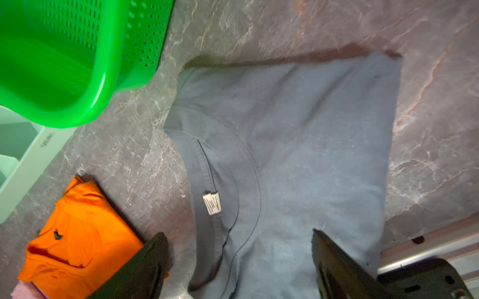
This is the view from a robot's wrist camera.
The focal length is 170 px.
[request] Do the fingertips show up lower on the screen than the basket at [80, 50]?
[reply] Yes.
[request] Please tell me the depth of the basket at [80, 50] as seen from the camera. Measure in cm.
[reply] 21.4 cm.
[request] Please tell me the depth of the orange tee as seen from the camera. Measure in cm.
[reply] 28.4 cm.
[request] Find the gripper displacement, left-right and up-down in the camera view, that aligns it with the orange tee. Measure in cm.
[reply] Left: 25.7 cm, then down: 17.5 cm.
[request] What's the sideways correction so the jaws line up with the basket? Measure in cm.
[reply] Left: 20.1 cm.
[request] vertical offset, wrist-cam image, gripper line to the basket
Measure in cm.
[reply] Up: 9.5 cm.
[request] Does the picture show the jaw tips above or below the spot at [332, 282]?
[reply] Above.
